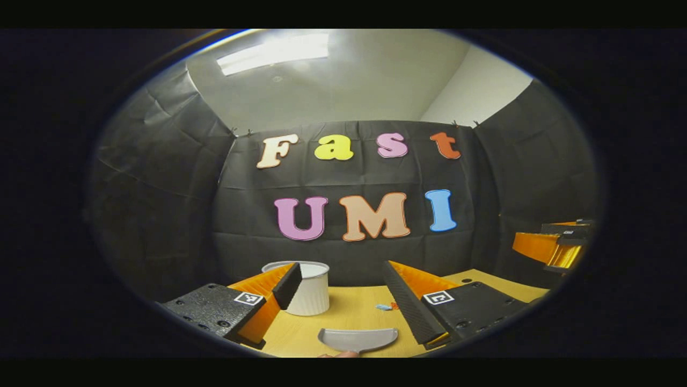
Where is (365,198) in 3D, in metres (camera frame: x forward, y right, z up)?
(0.672, 0.090, -0.003)

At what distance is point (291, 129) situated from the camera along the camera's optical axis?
0.754 metres

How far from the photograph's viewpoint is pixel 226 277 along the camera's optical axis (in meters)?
0.637

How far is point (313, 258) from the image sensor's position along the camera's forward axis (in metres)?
0.638

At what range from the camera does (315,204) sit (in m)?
0.675

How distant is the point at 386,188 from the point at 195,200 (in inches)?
34.43

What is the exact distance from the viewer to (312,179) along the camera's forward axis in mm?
696

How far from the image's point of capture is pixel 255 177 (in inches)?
27.95

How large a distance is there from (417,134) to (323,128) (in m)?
0.452

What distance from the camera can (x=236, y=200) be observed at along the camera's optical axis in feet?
2.273

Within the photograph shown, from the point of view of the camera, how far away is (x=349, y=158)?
2.326 ft

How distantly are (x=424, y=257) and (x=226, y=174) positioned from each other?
102.9cm

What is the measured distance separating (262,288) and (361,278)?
0.631 metres

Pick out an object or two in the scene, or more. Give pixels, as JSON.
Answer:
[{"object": "dustpan", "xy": [358, 339]}]

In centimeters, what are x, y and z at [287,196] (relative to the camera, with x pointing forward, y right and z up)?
(68.8, -23.1, 0.4)
